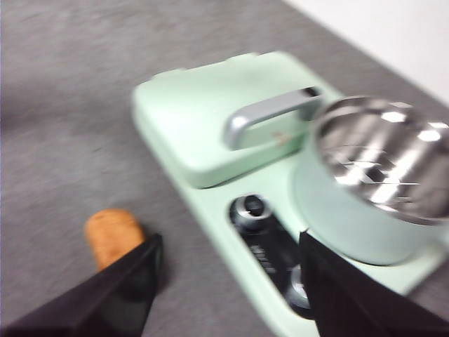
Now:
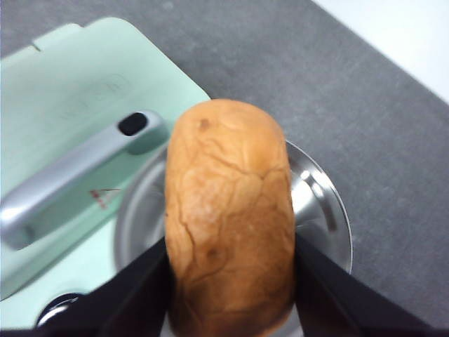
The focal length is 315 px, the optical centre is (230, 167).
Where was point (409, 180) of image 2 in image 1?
out of view
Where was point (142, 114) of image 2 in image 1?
[317, 88]
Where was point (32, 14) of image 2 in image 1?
[210, 57]
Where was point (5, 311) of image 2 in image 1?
[205, 195]
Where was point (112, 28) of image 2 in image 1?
[282, 57]
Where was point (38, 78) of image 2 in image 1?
[239, 73]
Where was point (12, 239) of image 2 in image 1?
[232, 140]
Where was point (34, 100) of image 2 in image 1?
[237, 83]
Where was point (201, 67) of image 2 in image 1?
hidden
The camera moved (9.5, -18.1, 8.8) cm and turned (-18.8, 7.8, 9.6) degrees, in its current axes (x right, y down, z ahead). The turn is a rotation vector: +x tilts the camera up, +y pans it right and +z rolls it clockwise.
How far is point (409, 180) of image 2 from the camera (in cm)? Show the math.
In image 1: out of view, so can't triangulate
Depth ≈ 40.7 cm
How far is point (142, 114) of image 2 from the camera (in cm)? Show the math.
In image 1: (317, 88)
Lens distortion: small
With the camera's turn undone = (317, 88) rotated by (18.8, -7.8, -9.6) degrees = (257, -45)
Parallax in y = -45 - 114 = -159 px
Pixels from centre = -45 - 167 = -212 px
Depth = (focal length * move down - pixels from centre * move ahead) / parallax = (315 * (-18.1) - (-212) * 8.8) / (-159) = (-5701.5 - (-1865.6)) / (-159) = -3835.9 / (-159) = 24.1 cm
